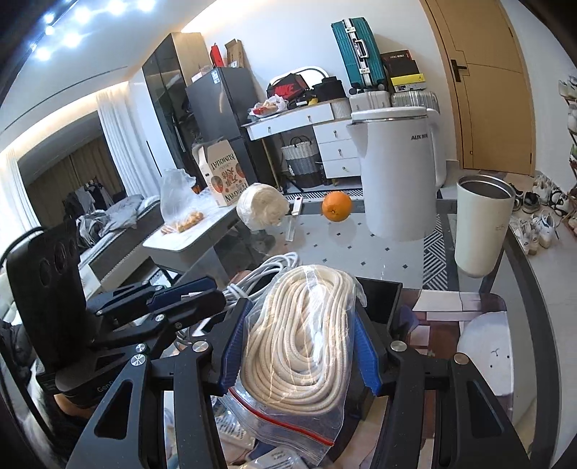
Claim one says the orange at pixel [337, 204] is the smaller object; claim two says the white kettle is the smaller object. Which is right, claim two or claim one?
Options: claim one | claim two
claim one
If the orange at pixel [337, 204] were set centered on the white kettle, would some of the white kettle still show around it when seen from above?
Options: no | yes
yes
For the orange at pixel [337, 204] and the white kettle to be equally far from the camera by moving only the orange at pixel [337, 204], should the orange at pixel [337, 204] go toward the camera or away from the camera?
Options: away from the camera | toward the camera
toward the camera
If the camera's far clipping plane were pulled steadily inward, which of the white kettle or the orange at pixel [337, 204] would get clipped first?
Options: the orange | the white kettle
the orange
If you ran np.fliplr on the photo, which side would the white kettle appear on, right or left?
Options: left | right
left
